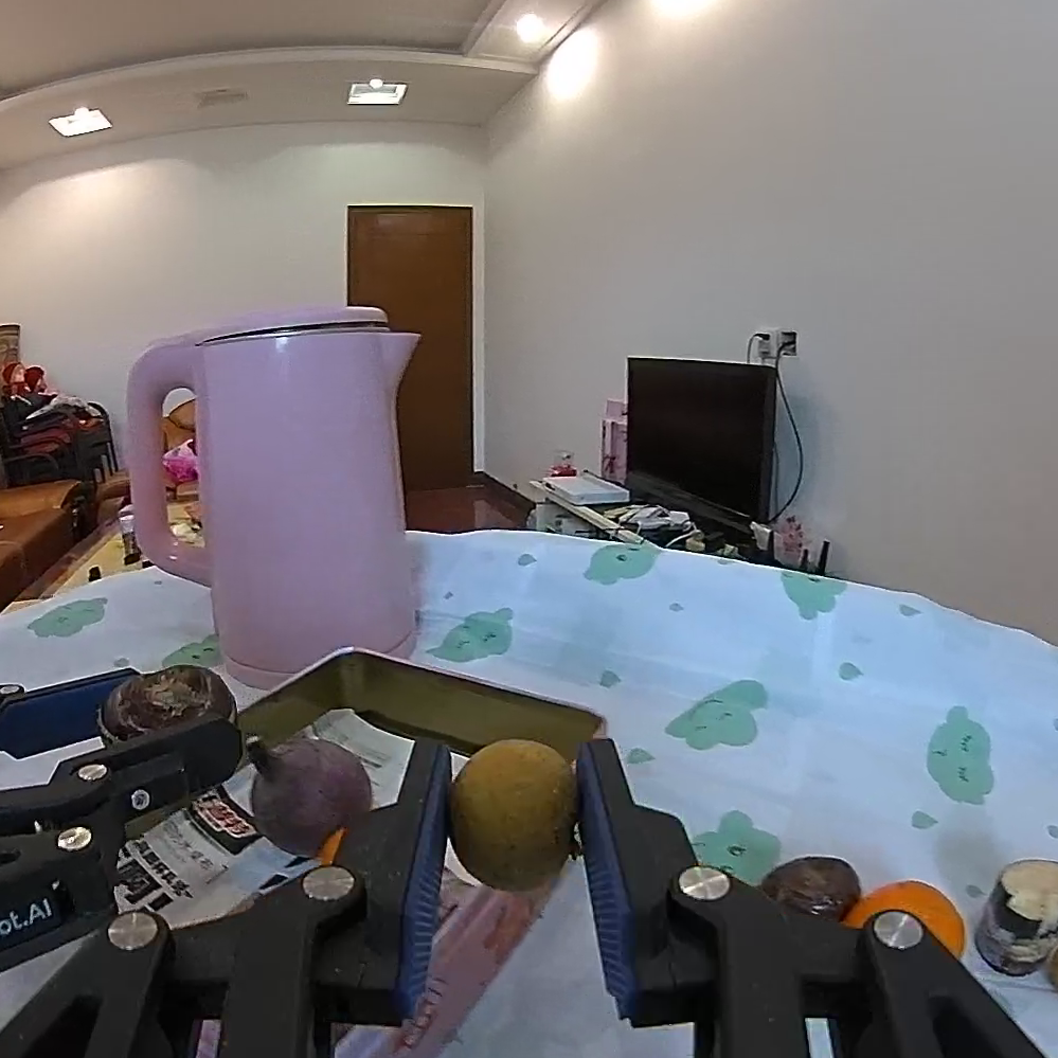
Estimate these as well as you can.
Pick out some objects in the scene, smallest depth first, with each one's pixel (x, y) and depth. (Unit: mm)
- orange fruit: [936, 912]; 164 mm
- purple fig: [304, 790]; 230 mm
- rectangular metal tray: [413, 701]; 331 mm
- pink electric kettle: [305, 556]; 372 mm
- black television: [701, 434]; 1913 mm
- pink floral pillow: [180, 464]; 2982 mm

